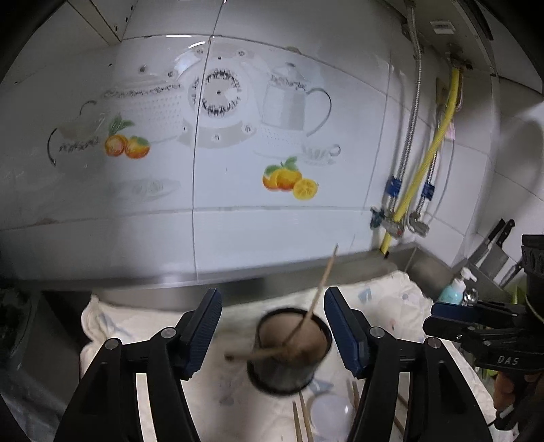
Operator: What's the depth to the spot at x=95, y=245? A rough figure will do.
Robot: 23 cm
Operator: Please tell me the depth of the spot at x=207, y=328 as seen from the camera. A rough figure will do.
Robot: 9 cm
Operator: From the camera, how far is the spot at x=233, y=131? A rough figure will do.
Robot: 25 cm
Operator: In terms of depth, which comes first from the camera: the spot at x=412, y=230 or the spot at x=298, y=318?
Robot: the spot at x=298, y=318
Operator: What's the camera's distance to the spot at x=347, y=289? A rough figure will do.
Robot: 45 cm
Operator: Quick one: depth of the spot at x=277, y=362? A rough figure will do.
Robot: 21 cm
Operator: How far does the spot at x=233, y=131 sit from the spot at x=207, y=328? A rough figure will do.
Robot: 24 cm
